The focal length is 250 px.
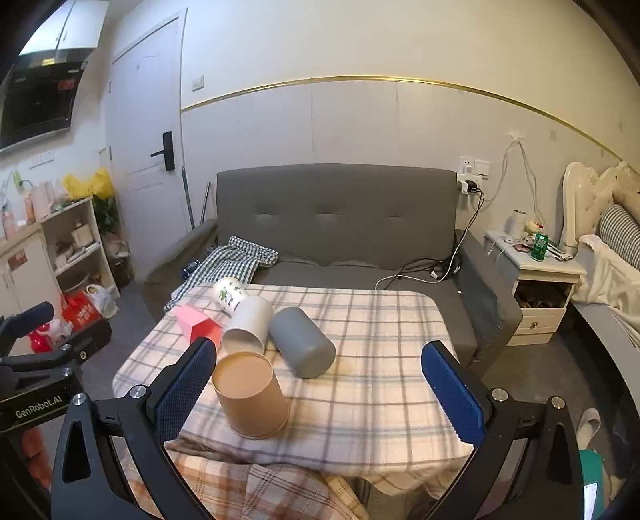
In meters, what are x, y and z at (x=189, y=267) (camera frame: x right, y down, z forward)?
(-0.586, -0.005, 1.003)

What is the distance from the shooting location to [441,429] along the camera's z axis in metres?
0.240

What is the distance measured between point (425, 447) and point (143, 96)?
2.107 meters

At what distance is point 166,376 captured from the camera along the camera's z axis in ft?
0.228

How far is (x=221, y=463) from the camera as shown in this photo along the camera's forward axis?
183 millimetres

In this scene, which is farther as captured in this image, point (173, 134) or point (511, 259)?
point (173, 134)

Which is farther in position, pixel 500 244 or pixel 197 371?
pixel 500 244

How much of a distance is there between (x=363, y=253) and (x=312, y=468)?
0.932 meters

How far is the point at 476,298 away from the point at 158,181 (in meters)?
1.863

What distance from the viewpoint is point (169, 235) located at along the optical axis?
1.489 meters

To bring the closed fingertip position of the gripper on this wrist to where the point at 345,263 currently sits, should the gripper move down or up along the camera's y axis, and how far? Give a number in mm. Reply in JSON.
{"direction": "up", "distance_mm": 61}

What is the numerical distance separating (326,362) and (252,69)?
4.398ft

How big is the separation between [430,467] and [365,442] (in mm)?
90

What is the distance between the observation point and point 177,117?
1.095 meters

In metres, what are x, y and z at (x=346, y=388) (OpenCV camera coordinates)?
(0.038, 0.171, 0.322)

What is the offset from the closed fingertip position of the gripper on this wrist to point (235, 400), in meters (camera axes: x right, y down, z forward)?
(-0.088, 0.099, 0.089)

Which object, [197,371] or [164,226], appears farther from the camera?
[164,226]

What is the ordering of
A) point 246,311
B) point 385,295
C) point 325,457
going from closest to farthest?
1. point 325,457
2. point 246,311
3. point 385,295

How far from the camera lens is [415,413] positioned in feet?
0.890

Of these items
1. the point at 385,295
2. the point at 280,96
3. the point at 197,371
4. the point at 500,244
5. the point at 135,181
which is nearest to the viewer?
the point at 197,371

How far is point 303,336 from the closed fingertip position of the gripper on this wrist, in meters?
0.219

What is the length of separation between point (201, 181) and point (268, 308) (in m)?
1.185

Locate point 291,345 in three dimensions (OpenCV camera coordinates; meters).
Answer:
(-0.041, 0.108, 0.336)

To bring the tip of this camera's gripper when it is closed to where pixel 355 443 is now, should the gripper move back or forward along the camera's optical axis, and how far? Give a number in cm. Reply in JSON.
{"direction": "forward", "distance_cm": 11.2}

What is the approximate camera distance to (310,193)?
41.67 inches

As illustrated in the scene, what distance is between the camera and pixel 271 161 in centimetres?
113.6

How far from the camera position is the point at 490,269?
2.404 feet
